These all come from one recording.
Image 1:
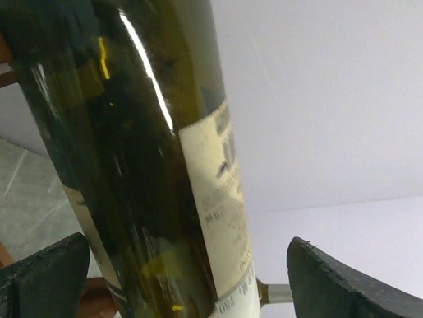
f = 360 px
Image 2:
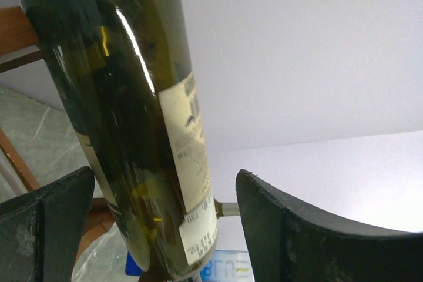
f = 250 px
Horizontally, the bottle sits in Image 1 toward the left.
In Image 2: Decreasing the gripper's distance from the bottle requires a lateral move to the left.
